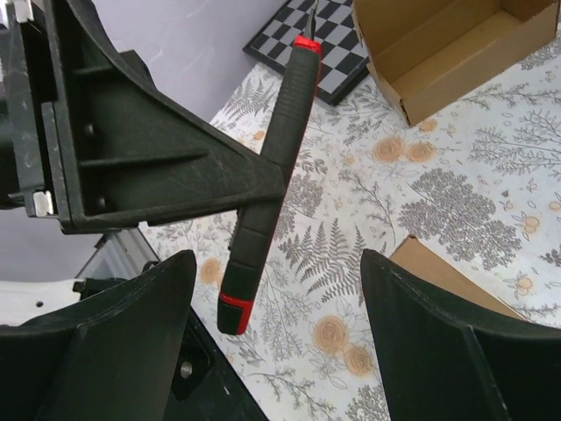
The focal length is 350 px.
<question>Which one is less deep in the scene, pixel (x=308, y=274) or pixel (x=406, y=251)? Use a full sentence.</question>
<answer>Of pixel (x=308, y=274) and pixel (x=406, y=251), the lower depth value goes to pixel (x=406, y=251).</answer>
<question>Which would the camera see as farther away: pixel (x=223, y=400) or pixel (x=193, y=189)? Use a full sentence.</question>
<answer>Looking at pixel (x=223, y=400) and pixel (x=193, y=189), the one further back is pixel (x=223, y=400).</answer>
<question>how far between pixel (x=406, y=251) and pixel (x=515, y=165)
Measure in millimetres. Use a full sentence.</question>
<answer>distance from pixel (x=406, y=251) to pixel (x=515, y=165) is roughly 183 millimetres</answer>
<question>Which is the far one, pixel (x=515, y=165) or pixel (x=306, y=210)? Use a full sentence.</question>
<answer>Between pixel (x=515, y=165) and pixel (x=306, y=210), the more distant from the lens is pixel (x=306, y=210).</answer>
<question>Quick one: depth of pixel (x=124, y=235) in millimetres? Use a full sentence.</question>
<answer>Along the camera's viewing axis, pixel (x=124, y=235) is 672 millimetres out.</answer>
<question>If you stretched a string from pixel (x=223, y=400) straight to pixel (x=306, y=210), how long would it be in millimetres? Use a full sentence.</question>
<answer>Pixel (x=223, y=400) and pixel (x=306, y=210) sit about 258 millimetres from each other.</answer>
